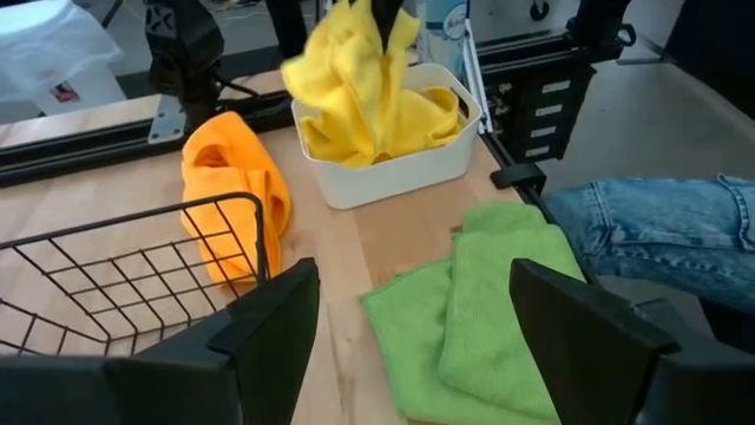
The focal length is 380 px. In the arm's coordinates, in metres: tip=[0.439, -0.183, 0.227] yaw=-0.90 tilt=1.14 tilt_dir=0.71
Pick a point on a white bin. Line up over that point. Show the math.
White bin: pixel (392, 184)
Going straight down, the gripper lands: below the picture
Gap right in the picture: about -0.014 m
Gap up in the picture: about 0.269 m
Picture right, in the arm's axes = (cos(yaw), sin(yaw)) = (cos(-0.90), sin(-0.90)) = (0.622, -0.783)
Picture up, in the arm's axes = (-sin(yaw), cos(yaw)) = (0.783, 0.622)
Move = gap right * picture right + gap up * picture up = -0.014 * (0.622, -0.783) + 0.269 * (0.783, 0.622) = (0.202, 0.178) m
Goal = tip + move = (0.439, -0.183) + (0.202, 0.178) = (0.641, -0.005) m
Distance to move = sqrt(0.202^2 + 0.178^2) = 0.269 m
Lined up already (within 0.02 m)? 0.269 >= 0.02, so no
